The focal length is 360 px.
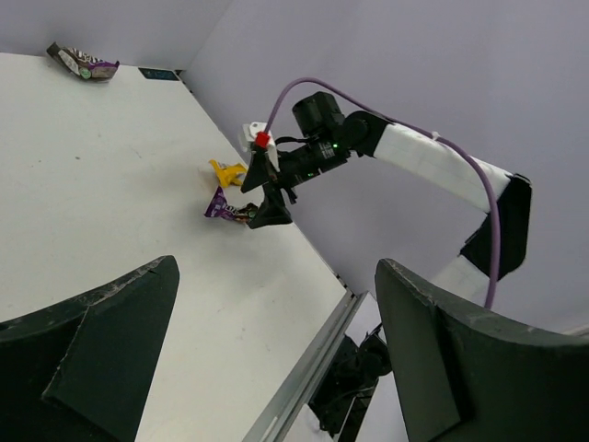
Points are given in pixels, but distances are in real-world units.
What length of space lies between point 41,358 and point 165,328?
7.1cm

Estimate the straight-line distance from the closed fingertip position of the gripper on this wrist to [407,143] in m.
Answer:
0.411

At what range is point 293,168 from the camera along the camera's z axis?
587 millimetres

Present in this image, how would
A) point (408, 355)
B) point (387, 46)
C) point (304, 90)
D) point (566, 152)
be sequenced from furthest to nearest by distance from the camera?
1. point (304, 90)
2. point (387, 46)
3. point (566, 152)
4. point (408, 355)

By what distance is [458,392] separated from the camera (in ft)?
0.249

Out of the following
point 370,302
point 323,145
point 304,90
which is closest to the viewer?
point 323,145

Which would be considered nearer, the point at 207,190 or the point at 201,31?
the point at 207,190

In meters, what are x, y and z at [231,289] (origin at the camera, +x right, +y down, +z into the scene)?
(-0.097, 0.112, 0.623)

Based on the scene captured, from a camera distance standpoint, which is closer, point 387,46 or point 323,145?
point 323,145

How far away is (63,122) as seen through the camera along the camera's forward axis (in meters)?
0.577

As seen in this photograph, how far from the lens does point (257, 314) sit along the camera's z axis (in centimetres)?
63.1

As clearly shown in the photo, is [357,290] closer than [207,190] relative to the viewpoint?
No

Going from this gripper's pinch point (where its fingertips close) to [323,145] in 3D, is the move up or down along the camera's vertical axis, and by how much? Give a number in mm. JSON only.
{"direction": "up", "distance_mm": 141}

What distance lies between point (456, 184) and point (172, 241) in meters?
0.438

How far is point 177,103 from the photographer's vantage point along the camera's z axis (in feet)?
2.715

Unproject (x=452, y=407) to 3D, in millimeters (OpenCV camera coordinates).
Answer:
(36, 40, 79)

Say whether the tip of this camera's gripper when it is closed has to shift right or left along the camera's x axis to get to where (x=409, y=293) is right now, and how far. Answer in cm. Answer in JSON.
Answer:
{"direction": "right", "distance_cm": 4.1}

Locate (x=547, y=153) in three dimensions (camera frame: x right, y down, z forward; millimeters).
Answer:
(469, -129, 646)

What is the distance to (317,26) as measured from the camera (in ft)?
2.524

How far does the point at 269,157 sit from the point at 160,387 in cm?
35.3

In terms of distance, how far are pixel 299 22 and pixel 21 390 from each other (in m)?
0.864

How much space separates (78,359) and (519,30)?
30.88 inches

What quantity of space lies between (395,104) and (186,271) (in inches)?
20.80

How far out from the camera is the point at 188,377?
48.4 centimetres

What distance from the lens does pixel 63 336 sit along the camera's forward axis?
0.249ft

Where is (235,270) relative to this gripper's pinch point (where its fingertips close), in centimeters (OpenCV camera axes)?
(-8.9, 6.6, 50.5)

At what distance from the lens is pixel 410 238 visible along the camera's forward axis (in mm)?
822
